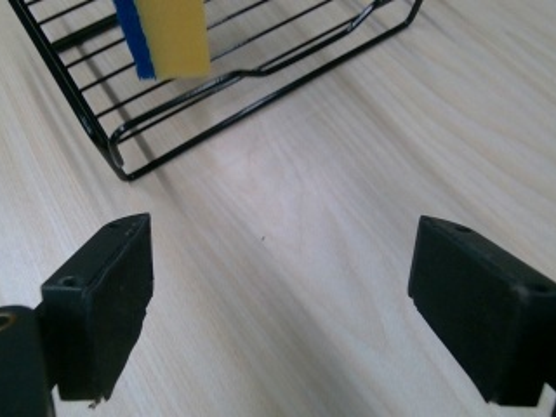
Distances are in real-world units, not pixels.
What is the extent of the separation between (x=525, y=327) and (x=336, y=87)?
0.587 feet

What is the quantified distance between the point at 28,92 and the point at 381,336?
9.19 inches

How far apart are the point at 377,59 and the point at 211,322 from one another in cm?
17.9

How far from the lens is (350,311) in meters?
0.175

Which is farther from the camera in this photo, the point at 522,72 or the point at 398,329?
the point at 522,72

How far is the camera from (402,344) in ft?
0.560

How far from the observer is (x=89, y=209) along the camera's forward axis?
18.5cm

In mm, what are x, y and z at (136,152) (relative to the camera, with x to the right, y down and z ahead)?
(-77, -31, 199)

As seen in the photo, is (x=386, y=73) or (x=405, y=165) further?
(x=386, y=73)

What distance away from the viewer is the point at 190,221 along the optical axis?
0.186m

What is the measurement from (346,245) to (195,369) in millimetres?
90

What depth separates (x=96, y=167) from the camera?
19.4 centimetres

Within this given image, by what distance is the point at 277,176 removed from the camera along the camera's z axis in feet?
0.651

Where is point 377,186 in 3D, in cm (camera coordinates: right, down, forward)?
(5.1, -1.1, 20.0)

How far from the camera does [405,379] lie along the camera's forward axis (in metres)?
0.166

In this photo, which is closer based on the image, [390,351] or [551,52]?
[390,351]

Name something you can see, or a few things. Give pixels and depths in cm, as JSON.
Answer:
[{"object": "sponge", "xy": [172, 33], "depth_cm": 15.2}]

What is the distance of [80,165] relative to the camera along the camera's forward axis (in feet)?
0.636
